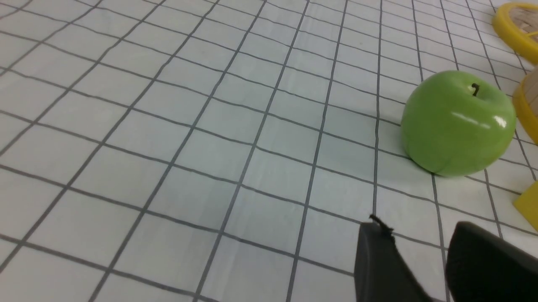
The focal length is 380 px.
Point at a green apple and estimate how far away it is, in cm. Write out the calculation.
Location: (458, 118)
Opposite edges: (432, 171), (481, 79)
Span in pixels = √((481 − 432)² + (171 − 79)²) = 104 px
Actual span ≈ 7.7 cm
Depth = focal length × actual span / span in pixels = 380 × 7.7 / 104 = 28.1 cm
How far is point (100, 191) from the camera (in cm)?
23.3
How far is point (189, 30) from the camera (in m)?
0.377
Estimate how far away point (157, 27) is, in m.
0.368
